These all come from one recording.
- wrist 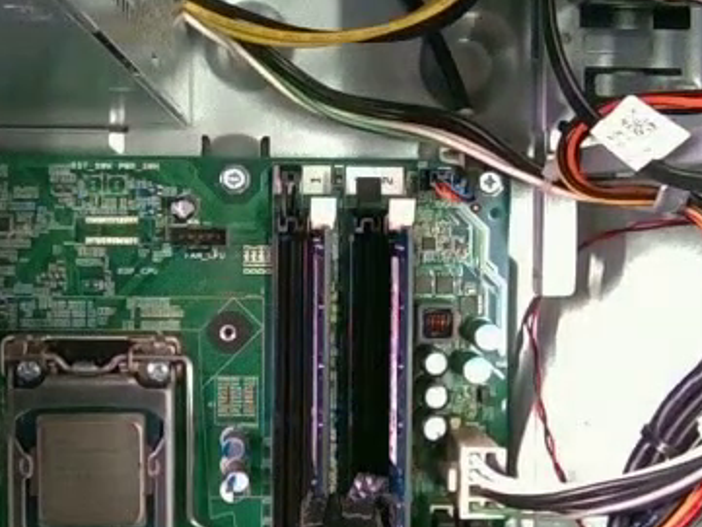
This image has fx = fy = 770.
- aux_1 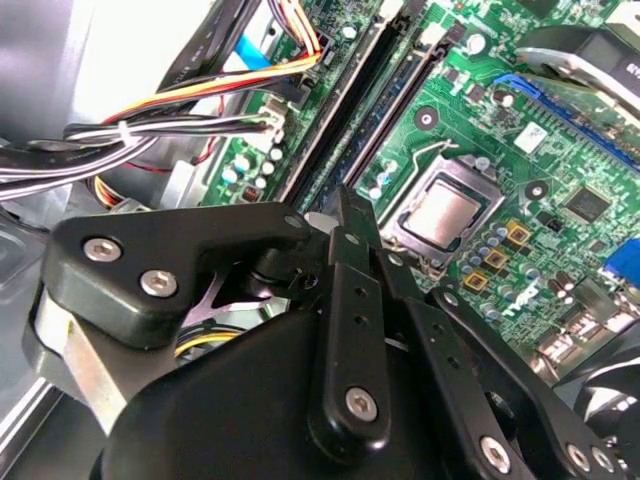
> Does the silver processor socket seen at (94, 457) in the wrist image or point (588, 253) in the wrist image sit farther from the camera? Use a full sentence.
Comparing the silver processor socket seen at (94, 457) in the wrist image with point (588, 253) in the wrist image, the object at greater depth is point (588, 253) in the wrist image.
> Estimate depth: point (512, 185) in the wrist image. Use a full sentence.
The distance from the camera to point (512, 185) in the wrist image comes out to 23.2 cm.
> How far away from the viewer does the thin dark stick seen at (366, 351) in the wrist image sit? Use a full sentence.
The thin dark stick seen at (366, 351) in the wrist image lies at roughly 21.3 cm from the camera.
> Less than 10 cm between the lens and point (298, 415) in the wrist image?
no
